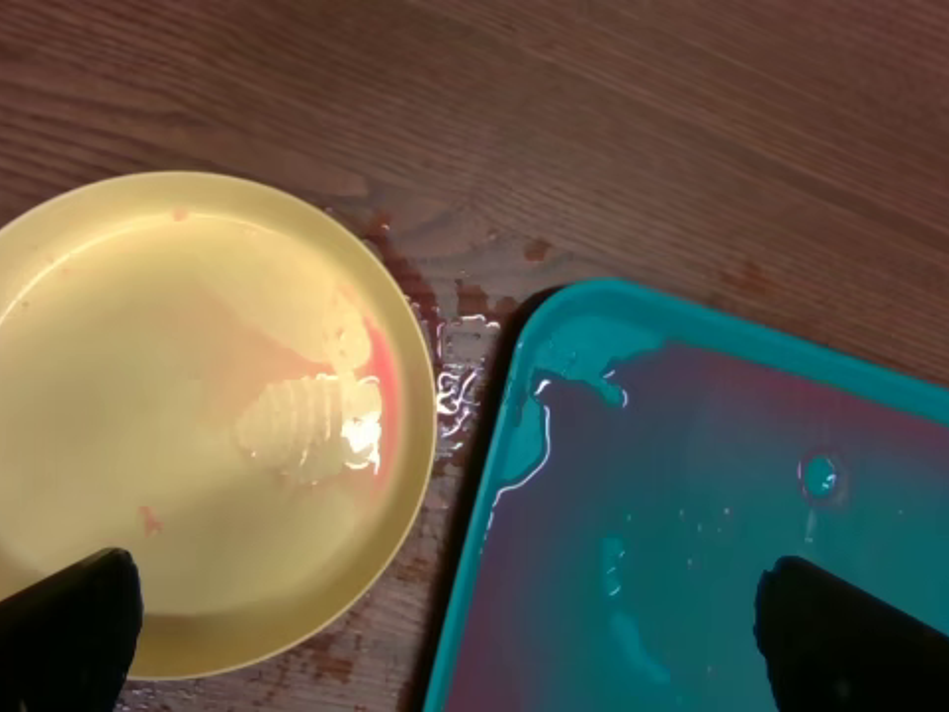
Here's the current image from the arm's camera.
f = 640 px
How much does the wrist need to advance for the fingertips to be even with the tray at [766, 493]? (Unit: cm) -> approximately 19.3 centimeters
What lateral offset do the fingertips have to make up to be aligned with the plate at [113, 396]? (Unit: cm) -> 13.2 centimeters left
Approach-axis distance from fingertips to the plate, please. (Unit: cm) -> approximately 14.7 centimeters
